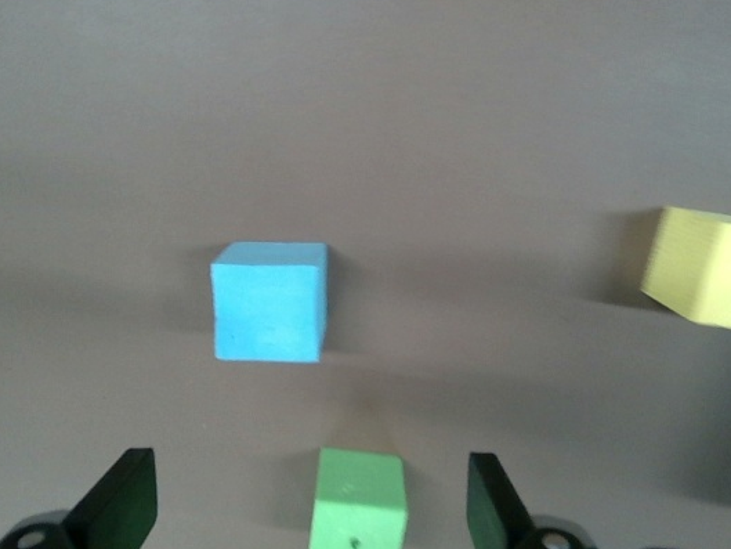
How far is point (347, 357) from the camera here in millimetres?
383

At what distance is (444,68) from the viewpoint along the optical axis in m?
0.331

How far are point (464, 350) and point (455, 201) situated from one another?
10.7 centimetres

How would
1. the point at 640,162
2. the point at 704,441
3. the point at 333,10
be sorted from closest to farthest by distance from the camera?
the point at 333,10 → the point at 640,162 → the point at 704,441

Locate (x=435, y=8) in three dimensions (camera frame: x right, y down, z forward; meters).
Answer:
(0.043, -0.161, 0.322)

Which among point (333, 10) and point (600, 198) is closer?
point (333, 10)

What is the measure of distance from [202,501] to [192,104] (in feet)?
0.977

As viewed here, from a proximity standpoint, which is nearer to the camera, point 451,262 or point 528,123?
point 528,123

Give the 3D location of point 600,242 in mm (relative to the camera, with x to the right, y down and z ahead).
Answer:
(157, -21, 361)

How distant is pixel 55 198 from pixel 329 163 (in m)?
0.186

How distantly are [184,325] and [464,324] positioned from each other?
198 mm

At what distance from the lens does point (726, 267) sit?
30.1 cm

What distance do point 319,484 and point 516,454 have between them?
150mm

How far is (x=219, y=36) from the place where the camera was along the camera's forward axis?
0.325m

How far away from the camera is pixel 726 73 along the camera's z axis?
0.332 m

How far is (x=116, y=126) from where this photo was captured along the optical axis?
339 millimetres

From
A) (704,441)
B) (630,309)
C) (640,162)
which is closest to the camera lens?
(640,162)

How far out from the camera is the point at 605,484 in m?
0.412

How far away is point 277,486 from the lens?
1.351 feet

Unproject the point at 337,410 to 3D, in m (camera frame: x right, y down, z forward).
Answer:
(-0.021, 0.100, 0.394)

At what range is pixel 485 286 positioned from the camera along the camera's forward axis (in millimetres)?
369

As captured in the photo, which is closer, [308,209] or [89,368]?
[308,209]

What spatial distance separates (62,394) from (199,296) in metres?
0.134
